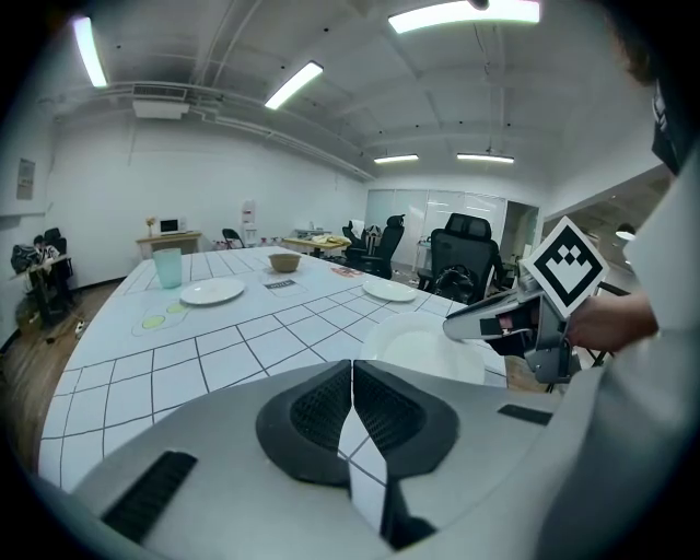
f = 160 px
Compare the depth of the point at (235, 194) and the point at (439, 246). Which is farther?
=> the point at (235, 194)
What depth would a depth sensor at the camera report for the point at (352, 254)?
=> 8.5 ft
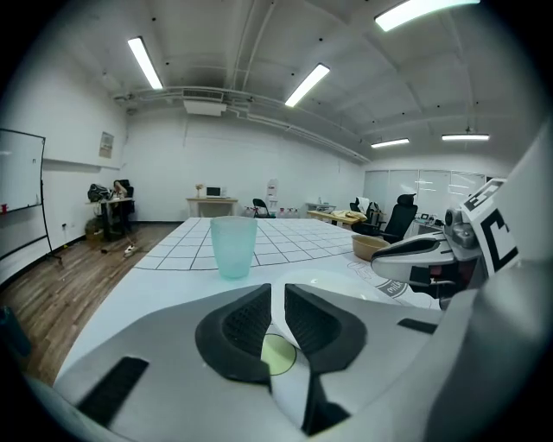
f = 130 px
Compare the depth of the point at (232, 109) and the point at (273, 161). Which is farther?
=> the point at (273, 161)
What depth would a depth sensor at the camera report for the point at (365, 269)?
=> 0.9 ft
